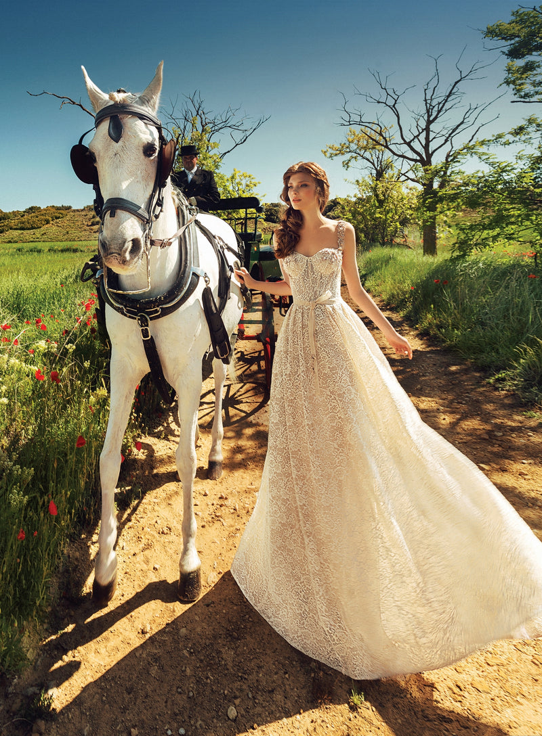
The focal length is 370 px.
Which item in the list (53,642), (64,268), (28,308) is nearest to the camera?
(53,642)

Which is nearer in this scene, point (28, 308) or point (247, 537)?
point (247, 537)

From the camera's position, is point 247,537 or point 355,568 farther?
point 247,537

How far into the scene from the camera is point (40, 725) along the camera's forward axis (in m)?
1.62

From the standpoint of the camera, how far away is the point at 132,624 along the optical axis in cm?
220

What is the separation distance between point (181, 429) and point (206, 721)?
143cm

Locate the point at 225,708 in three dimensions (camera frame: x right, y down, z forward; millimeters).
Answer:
(-217, 1621, 1767)

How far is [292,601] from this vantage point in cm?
201

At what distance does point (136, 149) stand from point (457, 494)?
2293 mm

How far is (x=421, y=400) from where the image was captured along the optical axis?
5.07 metres

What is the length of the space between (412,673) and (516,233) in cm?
744

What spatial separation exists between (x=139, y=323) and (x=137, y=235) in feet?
1.91

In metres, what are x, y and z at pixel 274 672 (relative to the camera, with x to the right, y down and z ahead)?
(0.02, 1.57, 1.91)

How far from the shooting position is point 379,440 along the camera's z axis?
6.29 feet

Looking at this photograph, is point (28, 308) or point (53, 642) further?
point (28, 308)

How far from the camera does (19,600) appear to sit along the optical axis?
196 cm

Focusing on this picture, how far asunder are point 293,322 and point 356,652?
1703 millimetres

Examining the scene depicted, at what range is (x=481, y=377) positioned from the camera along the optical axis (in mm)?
5508

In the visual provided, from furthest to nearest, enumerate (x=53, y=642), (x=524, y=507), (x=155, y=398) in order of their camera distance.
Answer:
1. (x=155, y=398)
2. (x=524, y=507)
3. (x=53, y=642)

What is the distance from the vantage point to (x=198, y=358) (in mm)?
2391

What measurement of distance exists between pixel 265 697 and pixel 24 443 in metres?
2.23

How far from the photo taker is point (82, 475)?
2736 mm

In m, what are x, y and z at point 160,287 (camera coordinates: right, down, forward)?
(-0.63, -0.46, 2.12)
